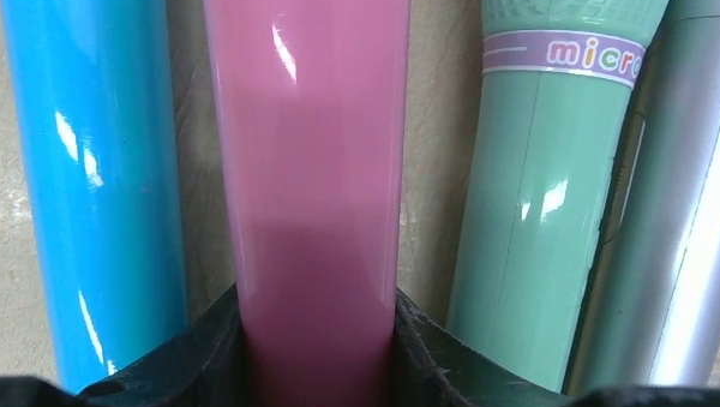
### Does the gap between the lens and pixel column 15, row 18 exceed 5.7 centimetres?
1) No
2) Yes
2

